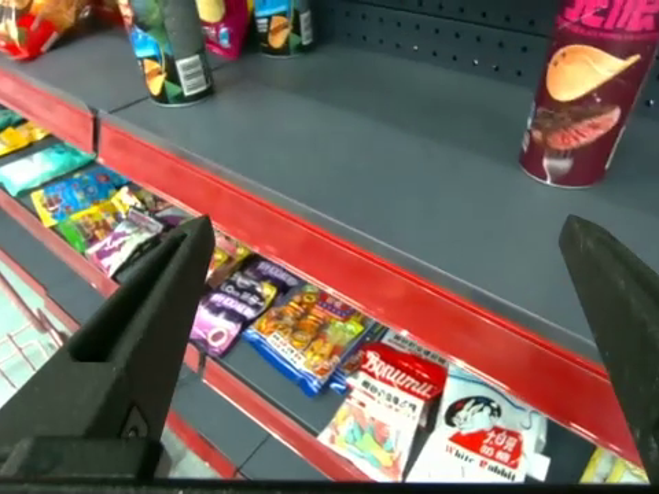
> What's the camera's distance to the maroon can near (593, 89), in centimeters? Leave out the unit.
27.7
> What's the distance to the shelf near (365, 179) from the camera position, in centimeters? Leave out the unit.
34.5
> Looking at this photo, is the spot at pixel (181, 95) farther from the camera than the spot at pixel (290, 354)? (Y/N)
N.
> Check: the spot at pixel (592, 459) nearer than 130 centimeters to camera? (Y/N)
Y.
